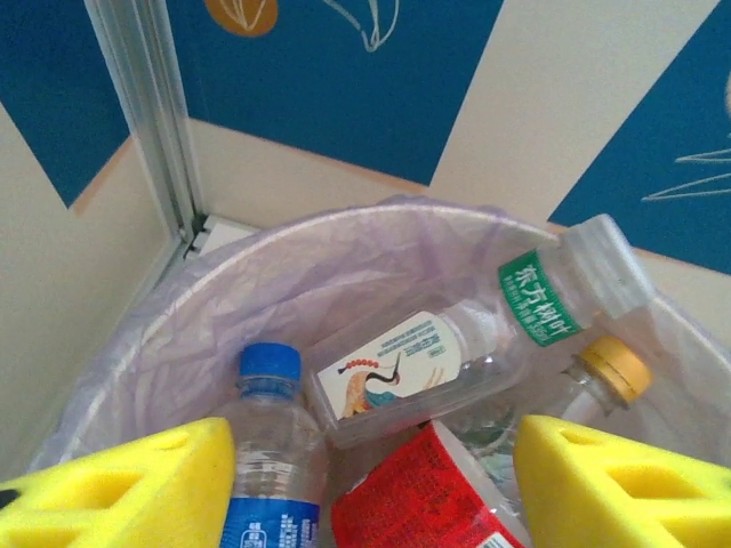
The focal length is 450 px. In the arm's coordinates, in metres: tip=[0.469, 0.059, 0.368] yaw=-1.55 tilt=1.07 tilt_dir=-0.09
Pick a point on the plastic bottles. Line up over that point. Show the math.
Plastic bottles: at (400, 370)
Where the gripper would land: (322, 511)
Gap right in the picture ≈ 0.030 m
Gap up in the picture ≈ 0.054 m
Picture right, in the arm's axes = (cos(yaw), sin(yaw)) = (cos(-1.55), sin(-1.55)) = (0.021, -1.000)
Picture up, in the arm's axes = (-sin(yaw), cos(yaw)) = (1.000, 0.021)
Move = gap right × picture right + gap up × picture up = 0.030 × (0.021, -1.000) + 0.054 × (1.000, 0.021) = (0.055, -0.029) m
Target = tip + move = (0.469, 0.059) + (0.055, -0.029) = (0.524, 0.030) m
Length of the move = √(0.055² + (-0.029)²) = 0.062 m
Lined up before the move (within 0.02 m)? 0.062 ≥ 0.02, so no
